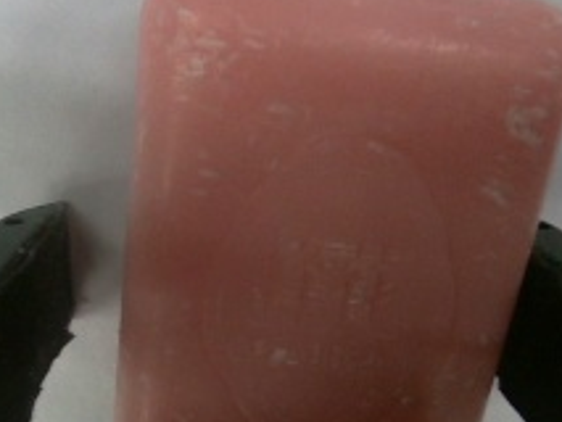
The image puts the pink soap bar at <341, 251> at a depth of 65mm.
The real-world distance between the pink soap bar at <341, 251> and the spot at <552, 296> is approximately 30mm.
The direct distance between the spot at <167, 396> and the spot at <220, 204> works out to 25mm.
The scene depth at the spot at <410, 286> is 67mm.
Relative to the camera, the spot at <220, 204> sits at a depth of 62mm.
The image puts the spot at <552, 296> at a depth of 76mm.
